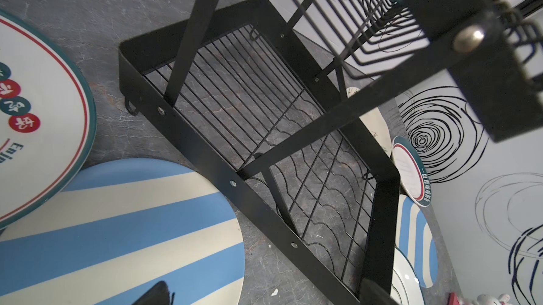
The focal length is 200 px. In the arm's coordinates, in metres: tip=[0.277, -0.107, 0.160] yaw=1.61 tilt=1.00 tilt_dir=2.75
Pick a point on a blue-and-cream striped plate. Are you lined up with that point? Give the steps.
Blue-and-cream striped plate: pixel (108, 240)
Spot straight below the gripper: (183, 279)
Error right in the picture ≈ -0.072 m
Error up in the picture ≈ 0.033 m
Picture right, in the arm's axes = (cos(yaw), sin(yaw)) = (cos(1.61), sin(1.61)) = (-0.039, 0.999)
Picture up, in the arm's axes = (-sin(yaw), cos(yaw)) = (-0.999, -0.039)
Move = error right × picture right + error up × picture up = -0.072 × (-0.039, 0.999) + 0.033 × (-0.999, -0.039) = (-0.030, -0.073) m
Goal = tip + move = (0.277, -0.107) + (-0.030, -0.073) = (0.247, -0.180) m
Distance to move = √((-0.030)² + (-0.073)²) = 0.079 m
Lined up (within 0.02 m)? 0.079 ≥ 0.02, so no
